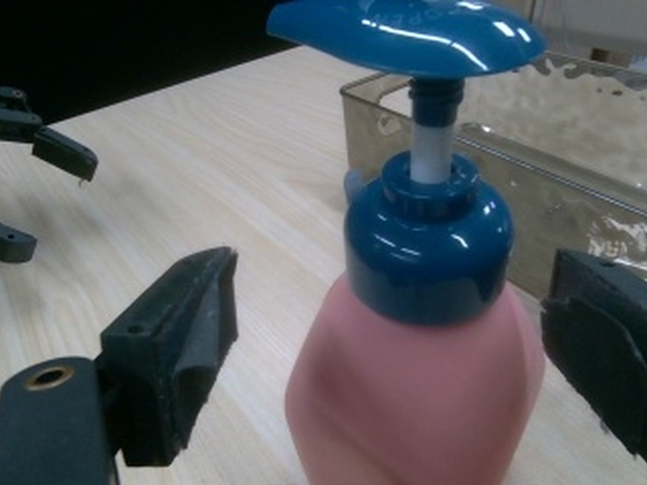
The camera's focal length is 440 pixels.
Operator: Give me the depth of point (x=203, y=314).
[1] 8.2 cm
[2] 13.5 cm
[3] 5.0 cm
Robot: 1
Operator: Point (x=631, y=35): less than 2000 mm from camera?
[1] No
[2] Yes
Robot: 2
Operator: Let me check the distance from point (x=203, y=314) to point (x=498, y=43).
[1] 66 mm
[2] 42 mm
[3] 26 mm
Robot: 1
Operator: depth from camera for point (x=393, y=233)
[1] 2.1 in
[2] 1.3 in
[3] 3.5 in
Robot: 3
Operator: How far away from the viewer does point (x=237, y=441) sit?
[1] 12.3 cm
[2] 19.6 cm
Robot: 2
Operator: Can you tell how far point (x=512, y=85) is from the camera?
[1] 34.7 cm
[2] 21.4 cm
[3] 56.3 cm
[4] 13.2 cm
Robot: 1
